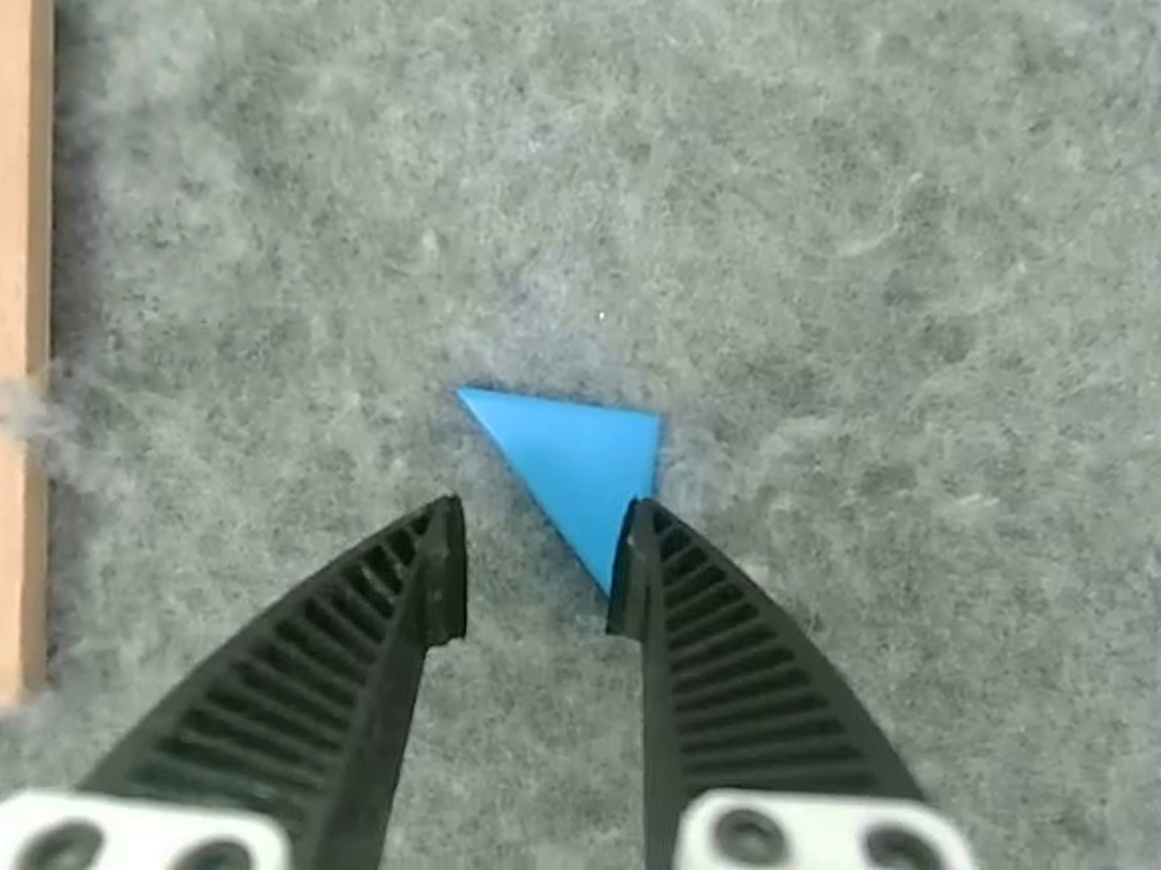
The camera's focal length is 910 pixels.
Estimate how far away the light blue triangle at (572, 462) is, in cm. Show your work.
True size ≈ 2.2 cm
Endpoints: (532, 493), (640, 412)
Size in the image = sqrt((640 - 532)^2 + (493 - 412)^2) = 135 px
Distance from the camera = focal length * true size / size in the image = 910 * 2.2 / 135 = 14.8 cm
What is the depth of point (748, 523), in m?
0.161
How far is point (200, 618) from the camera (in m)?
0.146
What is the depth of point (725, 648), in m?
0.101
